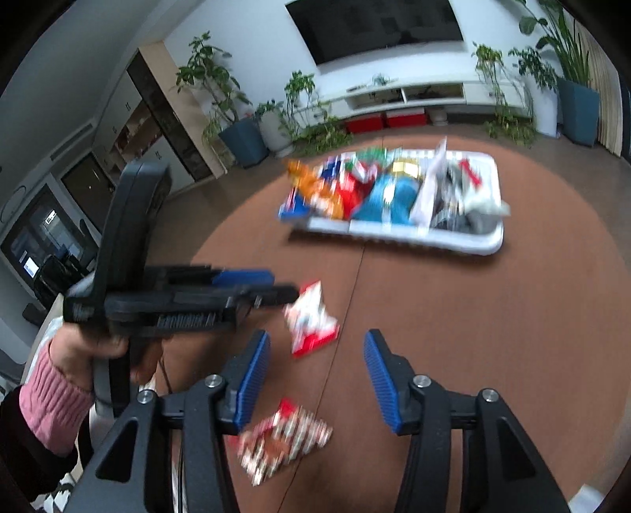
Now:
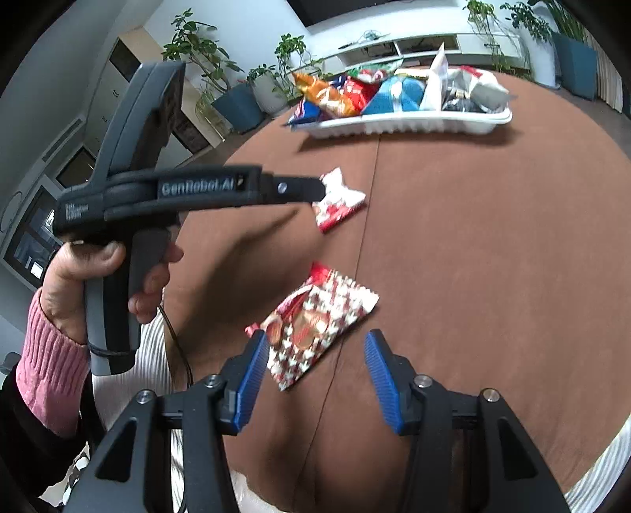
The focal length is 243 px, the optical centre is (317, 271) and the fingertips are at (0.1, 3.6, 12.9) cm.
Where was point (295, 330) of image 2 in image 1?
[266, 443]
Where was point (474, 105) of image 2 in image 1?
[465, 222]
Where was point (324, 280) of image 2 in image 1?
[290, 413]
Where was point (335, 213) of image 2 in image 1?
[308, 341]
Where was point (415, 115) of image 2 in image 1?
[402, 231]
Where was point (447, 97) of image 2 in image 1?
[440, 206]
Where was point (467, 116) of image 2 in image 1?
[455, 239]
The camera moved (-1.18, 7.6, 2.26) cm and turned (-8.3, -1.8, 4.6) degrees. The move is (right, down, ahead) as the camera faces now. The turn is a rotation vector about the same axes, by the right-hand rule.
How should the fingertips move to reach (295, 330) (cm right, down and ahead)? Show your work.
In image 1: (266, 443)
Lens distortion: too large to triangulate
Depth: about 14.4 cm
Right of the camera = (x - centre x) * depth / focal length = (295 - 317) * 14.4 / 243 = -1.3 cm
Down from the camera = (y - centre y) * depth / focal length = (330 - 271) * 14.4 / 243 = 3.5 cm
Offset = (right, down, depth) - fingertips = (-1.3, 3.5, 14.4) - (0.1, 3.6, 12.9) = (-1.4, -0.1, 1.5) cm
Between the fingers? maybe
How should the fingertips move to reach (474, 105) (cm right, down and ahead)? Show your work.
In image 1: (465, 222)
Lens distortion: too large to triangulate
Depth: about 15.4 cm
Right of the camera: about 15.0 cm
Down from the camera: about -16.0 cm
Offset = (right, down, depth) - fingertips = (15.0, -16.0, 15.4) - (0.1, 3.6, 12.9) = (14.9, -19.6, 2.5) cm
Between the fingers? no
